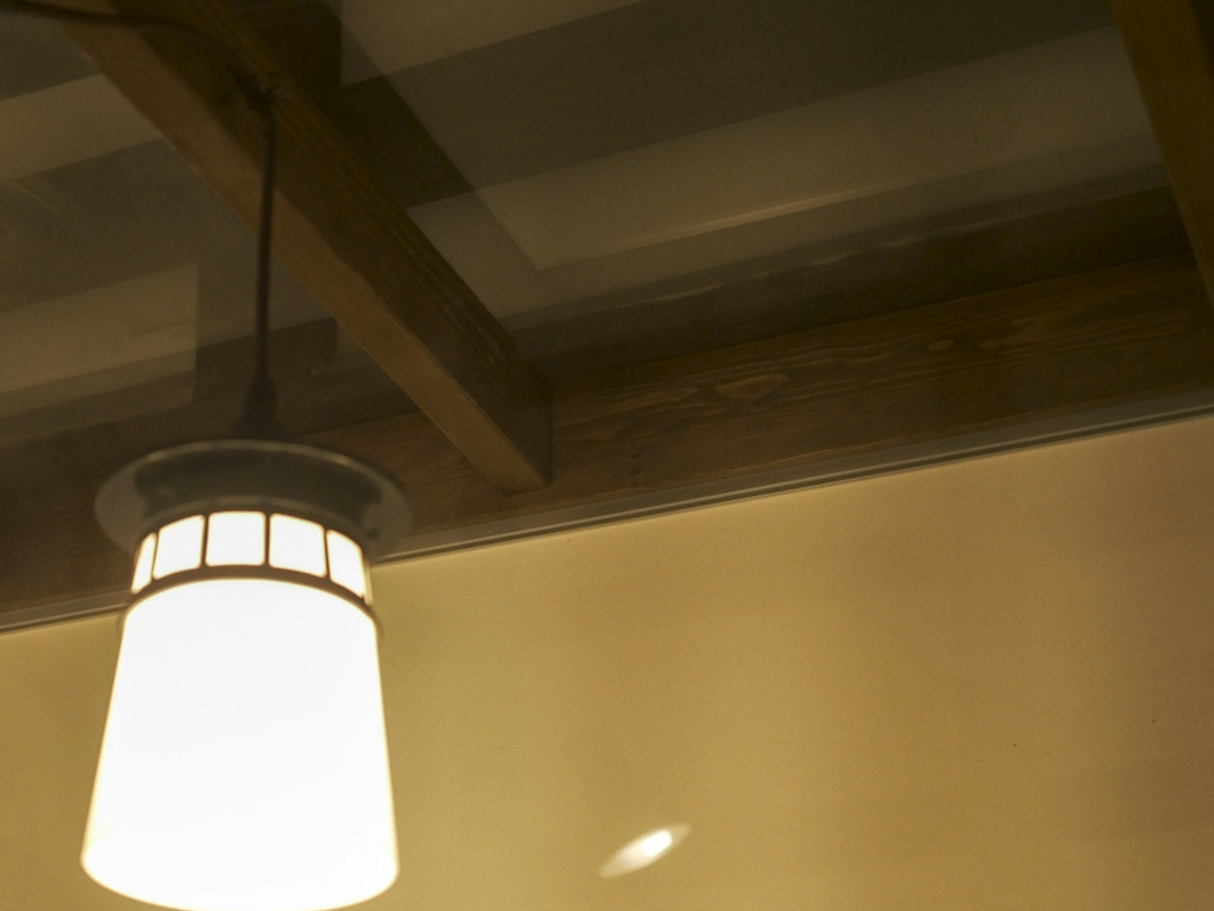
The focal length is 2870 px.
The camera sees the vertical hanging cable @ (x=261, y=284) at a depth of 1.67 meters.
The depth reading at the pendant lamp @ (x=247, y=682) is 1.54 meters.
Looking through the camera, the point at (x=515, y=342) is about 1.58 meters away.
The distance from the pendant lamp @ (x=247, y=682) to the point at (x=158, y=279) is 0.30 meters.
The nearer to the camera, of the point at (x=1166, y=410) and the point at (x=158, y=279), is the point at (x=1166, y=410).
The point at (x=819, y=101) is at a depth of 1.56 meters.
